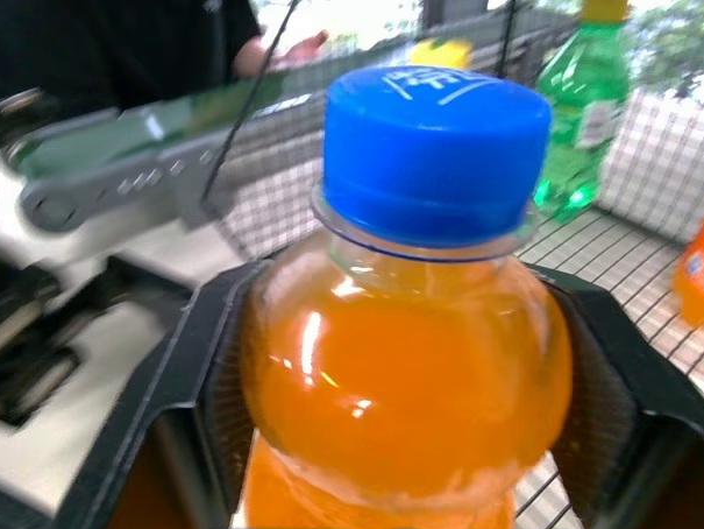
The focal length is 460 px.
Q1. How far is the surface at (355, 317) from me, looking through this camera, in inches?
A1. Around 2.7 inches.

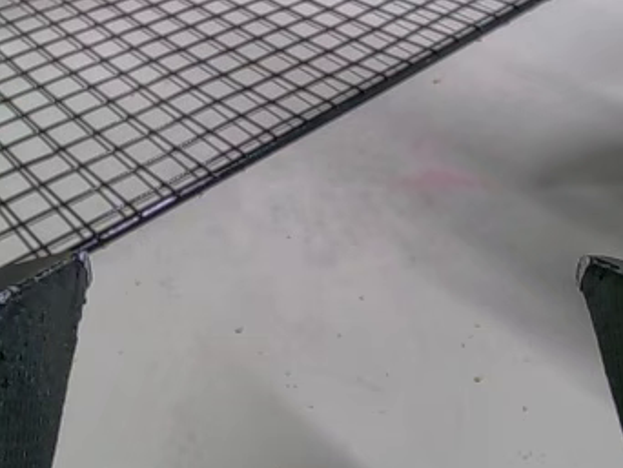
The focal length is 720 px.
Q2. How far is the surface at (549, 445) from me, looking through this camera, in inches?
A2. Around 5.6 inches.

